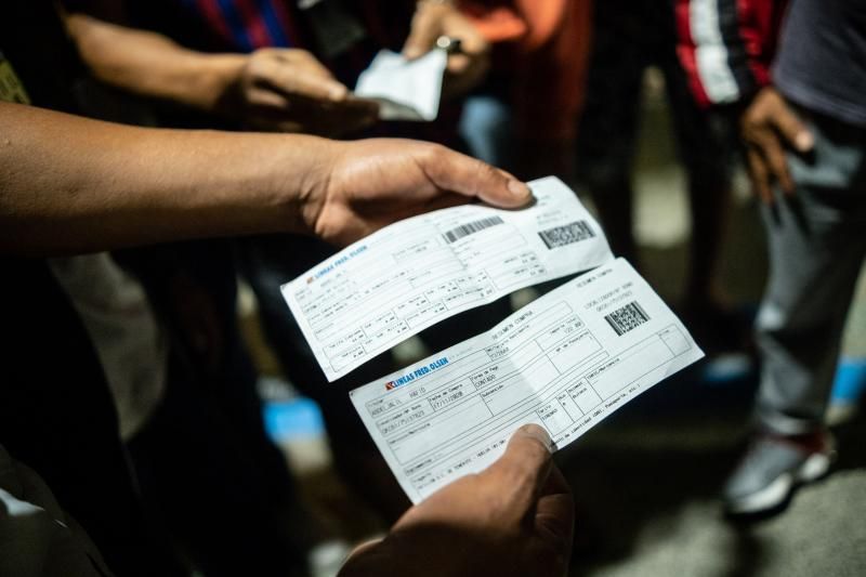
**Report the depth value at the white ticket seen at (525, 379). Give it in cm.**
Roughly 48.0 cm from the viewpoint.

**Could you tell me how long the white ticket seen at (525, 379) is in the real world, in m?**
0.190 m or so.

